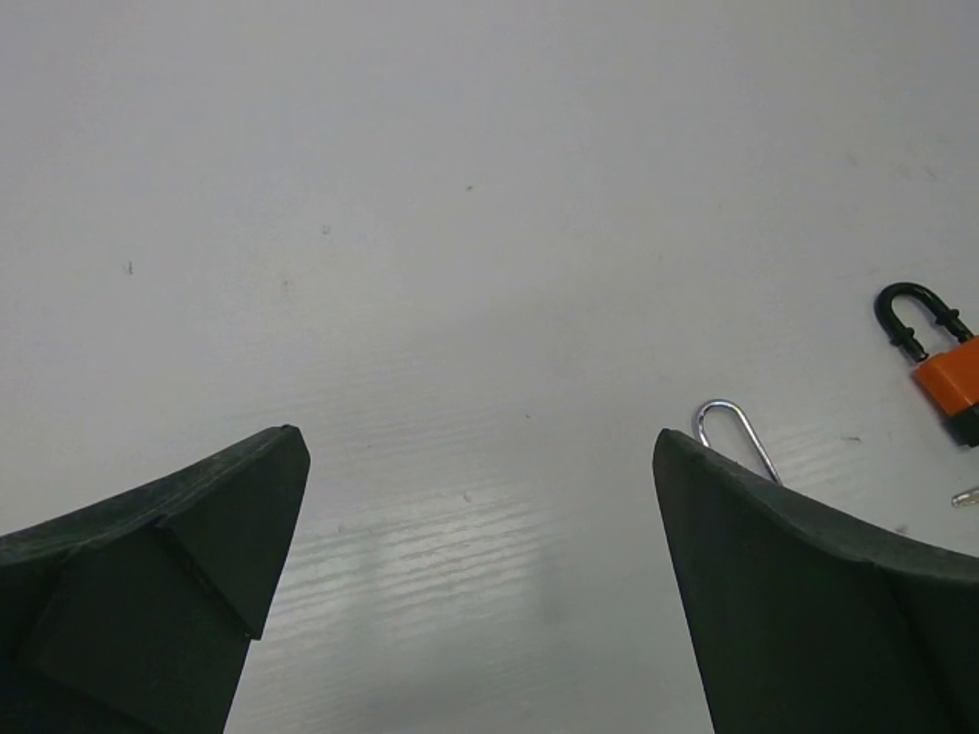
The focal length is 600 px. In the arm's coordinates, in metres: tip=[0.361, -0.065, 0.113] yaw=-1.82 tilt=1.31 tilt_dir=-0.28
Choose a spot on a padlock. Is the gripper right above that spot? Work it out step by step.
Padlock: at (946, 375)
Spot straight below the gripper: (465, 516)
Error right in the picture ≈ 0.219 m
Error up in the picture ≈ 0.065 m
Picture right, in the arm's axes = (cos(yaw), sin(yaw)) = (cos(-1.82), sin(-1.82)) = (-0.247, -0.969)
Picture up, in the arm's axes = (-sin(yaw), cos(yaw)) = (0.969, -0.247)
Move = error right * picture right + error up * picture up = 0.219 * (-0.247, -0.969) + 0.065 * (0.969, -0.247) = (0.009, -0.228) m
Goal = tip + move = (0.361, -0.065) + (0.009, -0.228) = (0.370, -0.293) m
Distance to move = sqrt(0.009^2 + (-0.228)^2) = 0.228 m
Lined up (within 0.02 m)? 0.228 >= 0.02, so no
